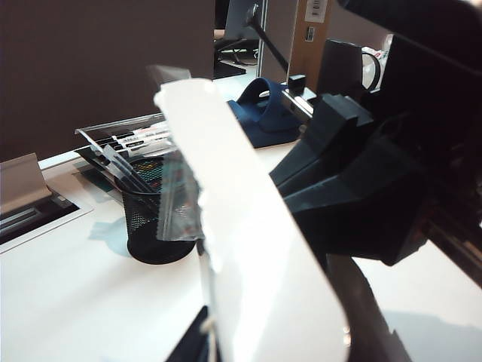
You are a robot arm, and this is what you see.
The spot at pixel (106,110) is 3in above the work surface.
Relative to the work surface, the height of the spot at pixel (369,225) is 8in.
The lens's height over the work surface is 12in.
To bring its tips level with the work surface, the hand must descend 8in.
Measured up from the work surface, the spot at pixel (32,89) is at 5in.
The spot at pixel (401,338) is 0in above the work surface.
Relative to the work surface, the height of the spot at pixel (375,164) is 9in.
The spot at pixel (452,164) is 9in above the work surface.
